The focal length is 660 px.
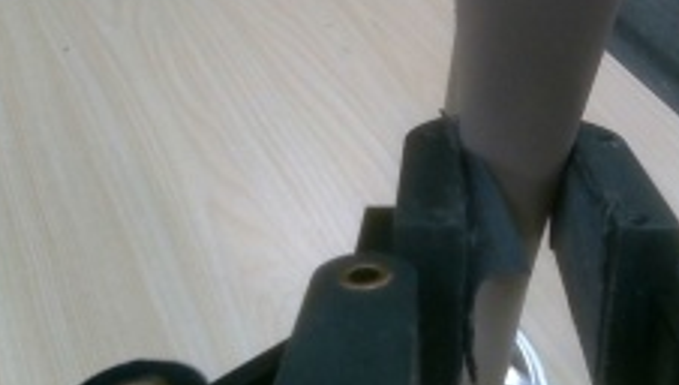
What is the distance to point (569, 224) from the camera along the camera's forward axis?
90mm

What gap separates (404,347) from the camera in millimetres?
62

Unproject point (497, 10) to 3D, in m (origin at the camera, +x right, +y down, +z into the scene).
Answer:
(0.017, -0.020, 0.067)

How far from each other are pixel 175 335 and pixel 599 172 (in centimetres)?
34.8

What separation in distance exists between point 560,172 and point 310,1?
516mm

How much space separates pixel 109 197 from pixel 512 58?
0.415 metres

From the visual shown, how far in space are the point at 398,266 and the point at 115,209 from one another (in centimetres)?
40.1

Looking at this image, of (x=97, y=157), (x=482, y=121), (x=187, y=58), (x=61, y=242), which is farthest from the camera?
(x=187, y=58)

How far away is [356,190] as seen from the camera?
45.4 centimetres

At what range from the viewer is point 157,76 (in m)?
0.518

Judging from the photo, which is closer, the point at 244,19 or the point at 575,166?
the point at 575,166

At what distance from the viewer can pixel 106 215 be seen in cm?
44.4

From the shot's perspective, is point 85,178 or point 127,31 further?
point 127,31

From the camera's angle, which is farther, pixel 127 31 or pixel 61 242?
pixel 127 31

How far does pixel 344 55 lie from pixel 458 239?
18.63 inches

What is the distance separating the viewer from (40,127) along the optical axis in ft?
1.603

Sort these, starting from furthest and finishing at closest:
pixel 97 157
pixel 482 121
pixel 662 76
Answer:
pixel 662 76 → pixel 97 157 → pixel 482 121

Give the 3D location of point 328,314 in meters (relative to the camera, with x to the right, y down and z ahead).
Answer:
(-0.001, 0.012, 0.067)

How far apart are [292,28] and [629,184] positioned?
499mm

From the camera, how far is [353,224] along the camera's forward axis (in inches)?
17.29

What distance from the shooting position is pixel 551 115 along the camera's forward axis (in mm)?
79

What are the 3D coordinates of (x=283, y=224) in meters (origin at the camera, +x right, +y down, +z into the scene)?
(-0.034, 0.020, 0.440)

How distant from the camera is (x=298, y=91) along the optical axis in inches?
20.06
